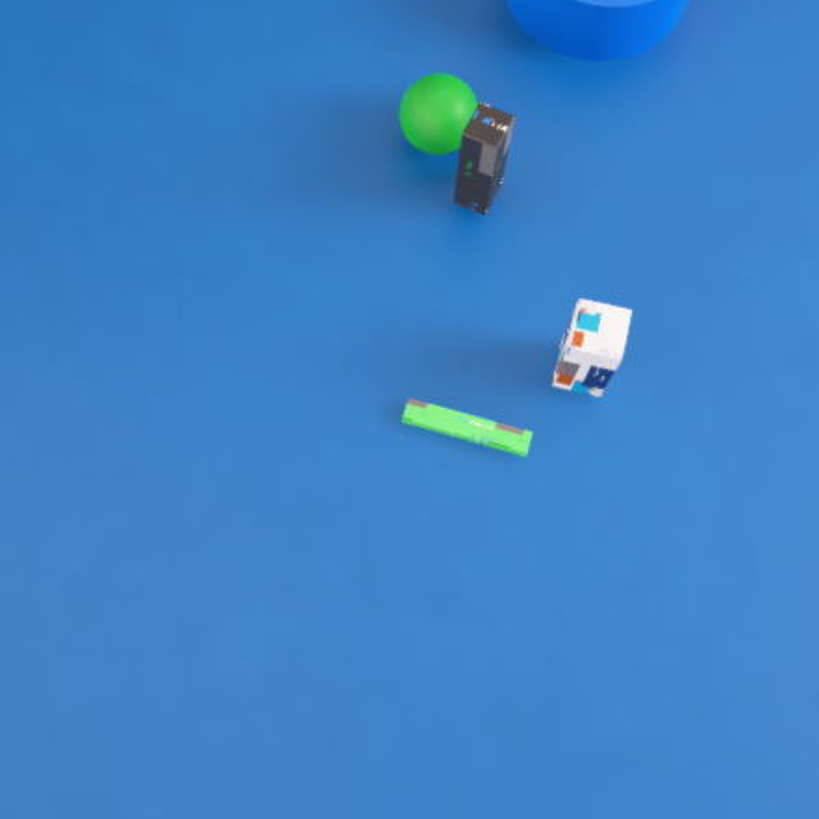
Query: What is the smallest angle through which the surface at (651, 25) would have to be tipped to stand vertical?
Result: 0 degrees
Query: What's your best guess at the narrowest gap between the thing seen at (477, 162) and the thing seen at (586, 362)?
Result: 8 cm
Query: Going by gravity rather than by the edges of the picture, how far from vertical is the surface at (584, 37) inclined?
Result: 0 degrees
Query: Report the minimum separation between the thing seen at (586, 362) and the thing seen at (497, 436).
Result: 3 cm
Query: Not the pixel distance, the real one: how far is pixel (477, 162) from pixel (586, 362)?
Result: 12 cm
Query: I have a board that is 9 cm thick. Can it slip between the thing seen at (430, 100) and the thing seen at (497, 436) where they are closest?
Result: yes
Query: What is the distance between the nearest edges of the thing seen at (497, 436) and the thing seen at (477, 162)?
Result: 11 cm
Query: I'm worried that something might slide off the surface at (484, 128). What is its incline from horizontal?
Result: 1 degree
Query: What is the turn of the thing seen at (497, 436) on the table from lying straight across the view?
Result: 16 degrees
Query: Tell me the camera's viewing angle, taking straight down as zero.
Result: 18 degrees
